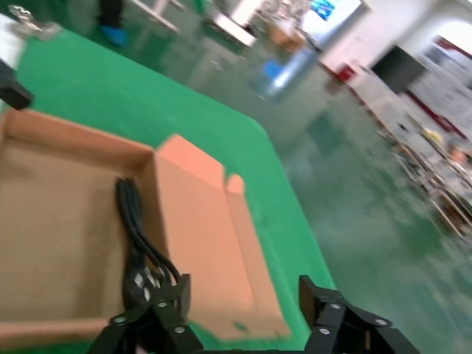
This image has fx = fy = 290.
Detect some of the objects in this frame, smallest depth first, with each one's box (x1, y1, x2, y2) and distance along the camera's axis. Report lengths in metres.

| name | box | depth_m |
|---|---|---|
| open cardboard box | [0, 110, 289, 350] | 0.318 |
| black cable | [116, 178, 180, 282] | 0.351 |
| brown cardboard box | [268, 23, 305, 54] | 5.589 |
| black monitor | [372, 46, 426, 94] | 5.658 |
| red bin | [336, 64, 356, 83] | 6.151 |

